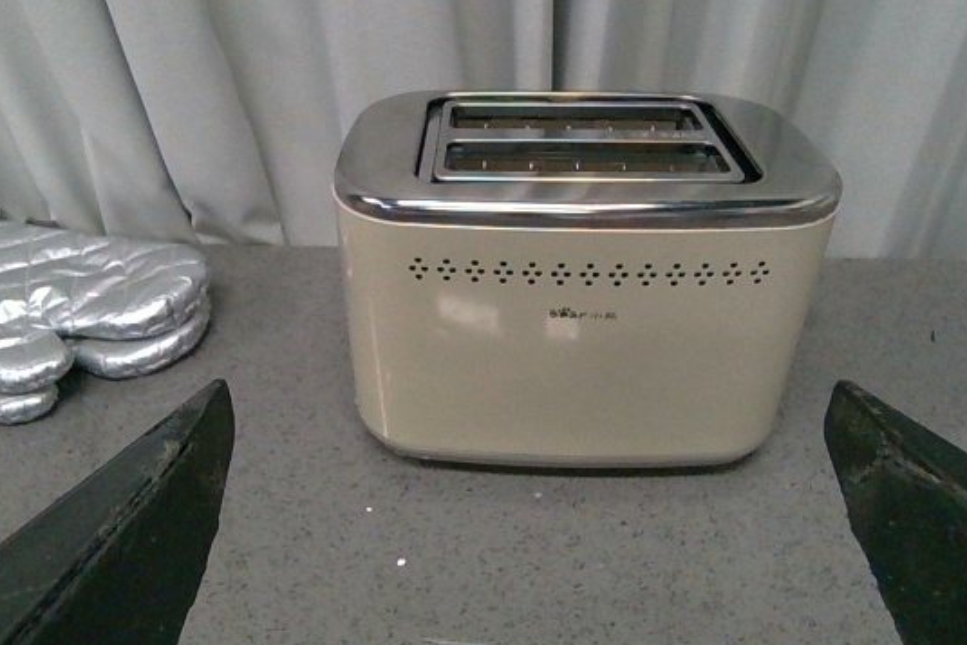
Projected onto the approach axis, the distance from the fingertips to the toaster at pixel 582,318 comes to twenty-one centimetres.
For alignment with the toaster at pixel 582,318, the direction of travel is right.
